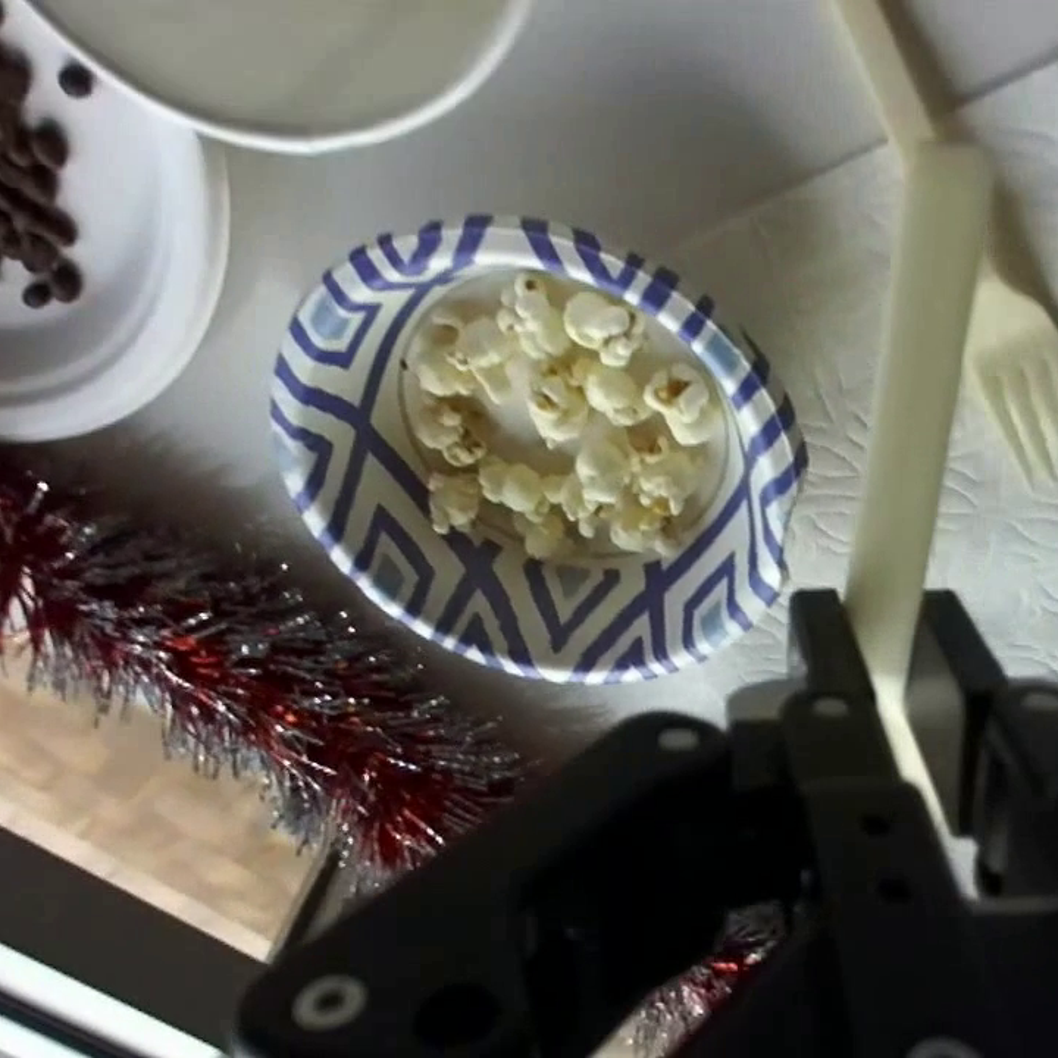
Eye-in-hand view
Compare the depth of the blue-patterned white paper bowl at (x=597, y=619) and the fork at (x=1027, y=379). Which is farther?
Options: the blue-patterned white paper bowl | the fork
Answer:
the blue-patterned white paper bowl
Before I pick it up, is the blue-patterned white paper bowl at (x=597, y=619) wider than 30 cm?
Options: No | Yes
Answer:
No
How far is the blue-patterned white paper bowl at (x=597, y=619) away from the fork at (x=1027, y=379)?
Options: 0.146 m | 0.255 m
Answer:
0.146 m
